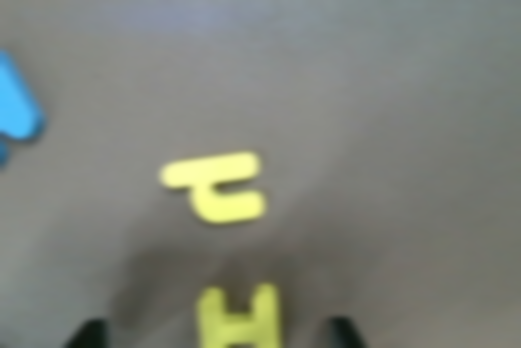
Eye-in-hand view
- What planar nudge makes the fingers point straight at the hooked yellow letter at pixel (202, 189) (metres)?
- Left: 0.004 m, up: 0.061 m
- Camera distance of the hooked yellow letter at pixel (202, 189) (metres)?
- 0.134 m
